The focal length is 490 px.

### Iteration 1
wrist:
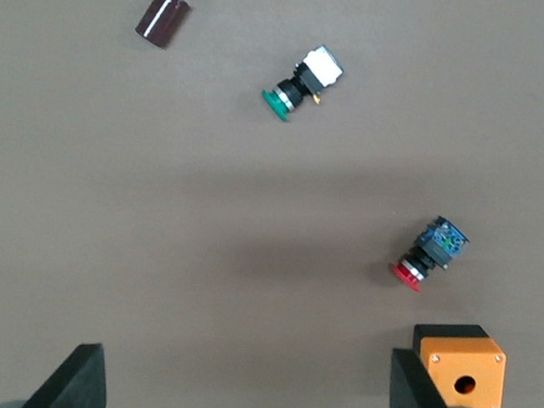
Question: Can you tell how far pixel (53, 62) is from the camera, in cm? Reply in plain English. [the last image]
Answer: The camera is separated from pixel (53, 62) by 49.7 cm.

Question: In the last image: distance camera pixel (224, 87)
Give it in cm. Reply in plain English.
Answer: The camera sees pixel (224, 87) at a depth of 49.7 cm.


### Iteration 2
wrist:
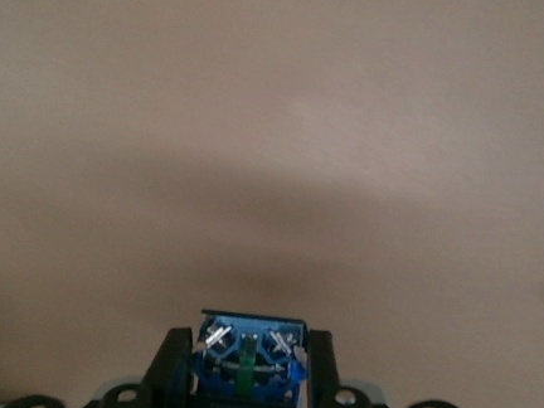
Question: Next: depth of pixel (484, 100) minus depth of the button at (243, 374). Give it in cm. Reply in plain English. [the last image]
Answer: Pixel (484, 100) sits deeper in the scene than the button at (243, 374), by 22.6 cm.

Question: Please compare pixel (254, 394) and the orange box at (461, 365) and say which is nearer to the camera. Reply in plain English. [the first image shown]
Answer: Looking at pixel (254, 394) and the orange box at (461, 365), what sits nearer the lens is the orange box at (461, 365).

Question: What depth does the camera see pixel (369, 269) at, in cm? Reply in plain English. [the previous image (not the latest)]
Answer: Relative to the camera, pixel (369, 269) sits at a depth of 53.5 cm.

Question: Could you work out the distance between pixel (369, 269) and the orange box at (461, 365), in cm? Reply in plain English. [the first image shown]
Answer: The Euclidean distance from pixel (369, 269) to the orange box at (461, 365) measures 13.2 cm.

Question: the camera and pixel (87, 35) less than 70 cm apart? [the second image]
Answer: yes

